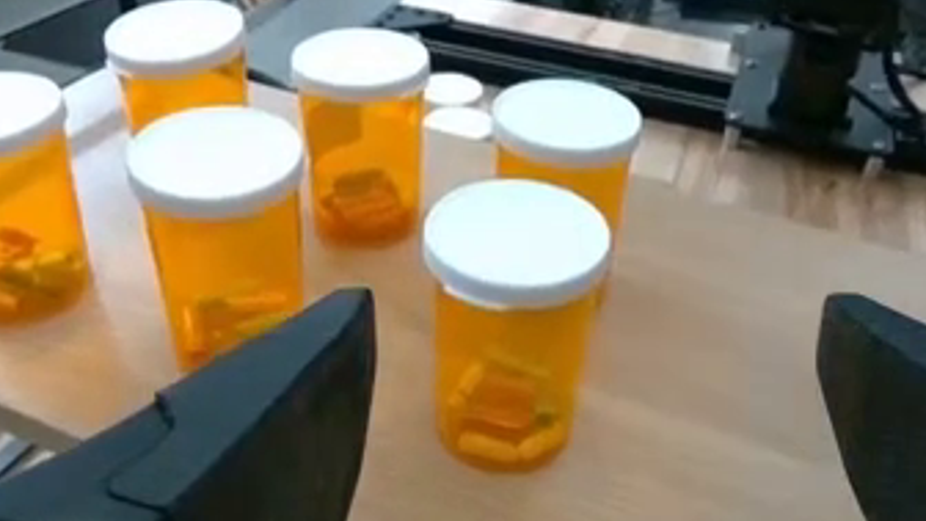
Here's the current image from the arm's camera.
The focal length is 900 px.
### Tell me whether the bottles at x=516, y=318 sits left of the fingers.
yes

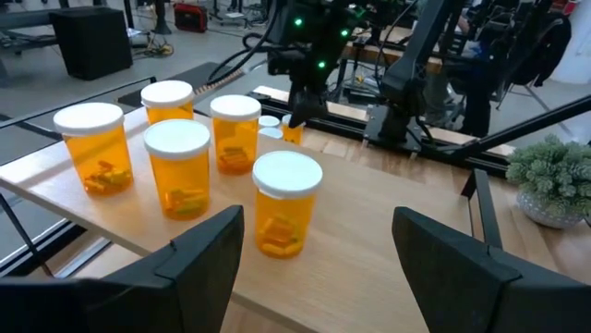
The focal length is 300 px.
### Tell me whether the shelf bottles at x=287, y=200 sits left of the fingers.
yes

